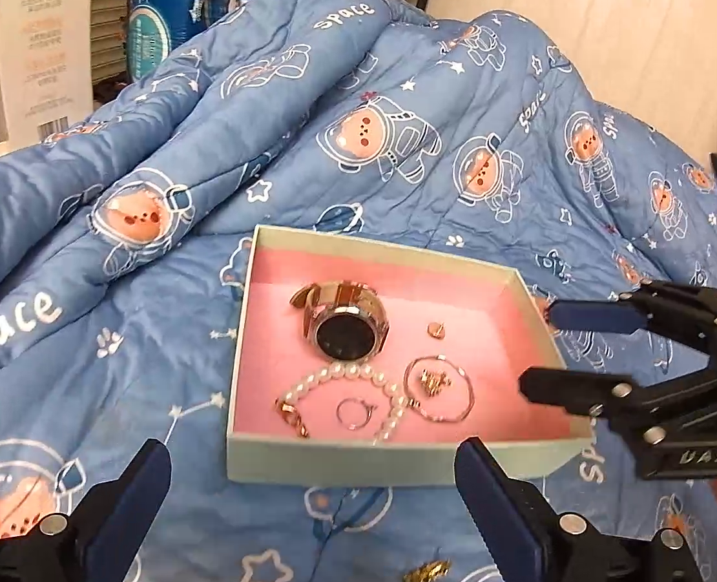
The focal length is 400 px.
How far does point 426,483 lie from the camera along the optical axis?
7.42 inches

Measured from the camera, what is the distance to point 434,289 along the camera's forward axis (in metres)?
0.298

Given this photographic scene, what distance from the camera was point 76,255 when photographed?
188mm

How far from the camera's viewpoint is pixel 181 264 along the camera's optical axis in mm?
258

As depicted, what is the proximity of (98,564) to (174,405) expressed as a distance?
137 millimetres

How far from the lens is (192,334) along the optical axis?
219mm

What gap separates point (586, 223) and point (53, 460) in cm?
60.7

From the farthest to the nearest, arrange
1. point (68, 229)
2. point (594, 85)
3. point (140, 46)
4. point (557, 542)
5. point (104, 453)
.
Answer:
point (594, 85)
point (140, 46)
point (68, 229)
point (104, 453)
point (557, 542)

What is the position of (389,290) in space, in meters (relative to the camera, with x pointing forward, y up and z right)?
(0.295, 0.001, 0.023)

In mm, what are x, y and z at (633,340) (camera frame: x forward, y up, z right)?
(360, -44, 307)

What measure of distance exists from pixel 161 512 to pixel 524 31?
57.4 cm

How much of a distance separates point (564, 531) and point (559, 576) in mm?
12

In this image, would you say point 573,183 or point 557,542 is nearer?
point 557,542

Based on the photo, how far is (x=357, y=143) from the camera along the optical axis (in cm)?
32.3

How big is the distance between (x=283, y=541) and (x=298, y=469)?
35 millimetres

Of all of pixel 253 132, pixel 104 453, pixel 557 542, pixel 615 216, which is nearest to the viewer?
pixel 557 542

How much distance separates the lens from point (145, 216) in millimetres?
234

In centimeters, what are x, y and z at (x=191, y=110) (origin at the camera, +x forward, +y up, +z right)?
(31.4, 17.0, -14.6)

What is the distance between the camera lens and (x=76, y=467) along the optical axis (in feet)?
0.437

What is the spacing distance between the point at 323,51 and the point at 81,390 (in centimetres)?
32.6

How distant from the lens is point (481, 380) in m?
0.265

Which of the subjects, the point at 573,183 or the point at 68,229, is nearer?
the point at 68,229

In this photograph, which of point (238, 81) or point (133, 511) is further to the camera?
point (238, 81)
